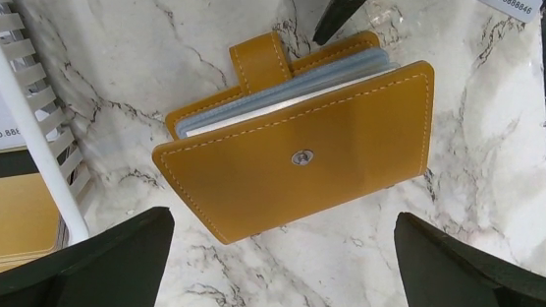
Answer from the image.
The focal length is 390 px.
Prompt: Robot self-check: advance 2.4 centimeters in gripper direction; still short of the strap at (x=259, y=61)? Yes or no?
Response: Yes.

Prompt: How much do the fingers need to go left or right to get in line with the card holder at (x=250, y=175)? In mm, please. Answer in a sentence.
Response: The lateral shift required before the jaws line up with the card holder at (x=250, y=175) is 11 millimeters to the left.

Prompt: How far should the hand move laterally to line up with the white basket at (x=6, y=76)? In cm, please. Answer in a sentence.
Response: The left-right offset of the white basket at (x=6, y=76) with respect to the end effector is 8.9 centimeters to the left.

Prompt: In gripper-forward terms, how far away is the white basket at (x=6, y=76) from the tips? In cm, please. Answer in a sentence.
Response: For the fingertips to be even with the white basket at (x=6, y=76), the arm must advance 2.4 centimeters.

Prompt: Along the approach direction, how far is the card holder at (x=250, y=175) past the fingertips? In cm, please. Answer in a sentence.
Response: The approach-axis offset between the TCP and the card holder at (x=250, y=175) is 1.4 centimeters.

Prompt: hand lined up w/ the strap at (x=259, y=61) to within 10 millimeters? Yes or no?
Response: No.

